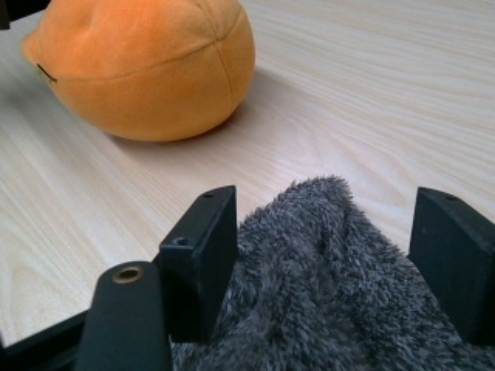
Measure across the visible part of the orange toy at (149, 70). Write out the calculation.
Actual span: about 12.5 cm
Edges: (40, 70), (252, 70)
Span in the image = 252 - 40 = 212 px
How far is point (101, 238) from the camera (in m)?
0.194
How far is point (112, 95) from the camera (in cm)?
18.9
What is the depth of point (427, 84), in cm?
25.5
